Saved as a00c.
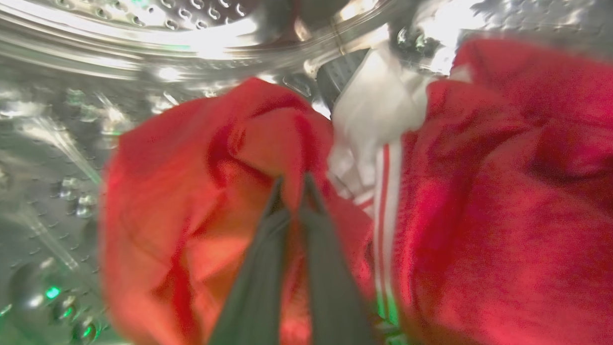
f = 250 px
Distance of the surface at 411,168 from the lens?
about 13.7 centimeters

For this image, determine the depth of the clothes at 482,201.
about 10.3 centimeters

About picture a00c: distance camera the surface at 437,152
about 13.2 centimeters

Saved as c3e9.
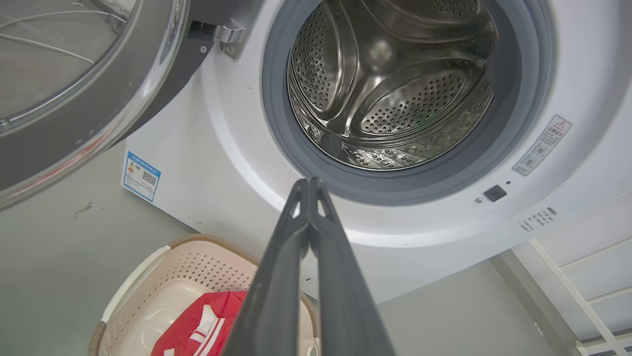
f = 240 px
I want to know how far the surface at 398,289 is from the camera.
about 50.0 centimeters

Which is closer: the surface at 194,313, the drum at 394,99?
the surface at 194,313

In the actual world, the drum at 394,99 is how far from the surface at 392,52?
about 12.4 centimeters

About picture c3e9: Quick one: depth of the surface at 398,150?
about 71.5 centimeters

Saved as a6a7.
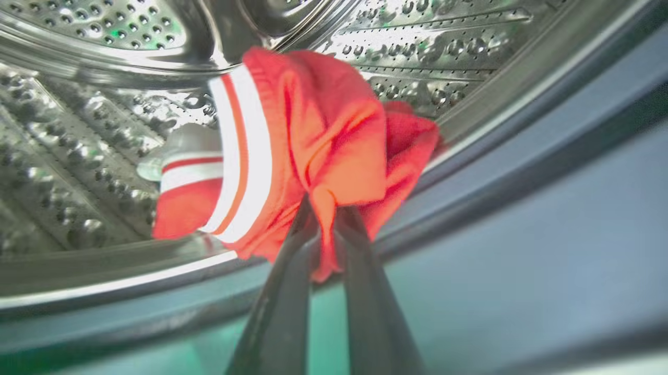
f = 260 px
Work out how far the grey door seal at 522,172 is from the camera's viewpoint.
about 10.4 centimeters

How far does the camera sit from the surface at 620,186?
about 7.9 centimeters

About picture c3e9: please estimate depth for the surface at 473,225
about 38.0 centimeters

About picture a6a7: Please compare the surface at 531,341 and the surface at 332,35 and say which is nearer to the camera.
the surface at 531,341

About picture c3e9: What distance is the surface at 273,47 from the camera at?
about 30.2 centimeters

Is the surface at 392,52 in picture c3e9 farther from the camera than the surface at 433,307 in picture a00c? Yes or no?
yes

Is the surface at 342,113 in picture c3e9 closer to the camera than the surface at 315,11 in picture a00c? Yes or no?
no

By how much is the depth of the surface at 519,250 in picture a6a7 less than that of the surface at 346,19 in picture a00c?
15.6 centimeters

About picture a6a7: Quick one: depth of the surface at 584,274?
about 8.3 centimeters

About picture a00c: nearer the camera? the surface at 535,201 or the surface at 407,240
the surface at 535,201

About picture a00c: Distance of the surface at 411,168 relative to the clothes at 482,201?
about 4.0 centimeters

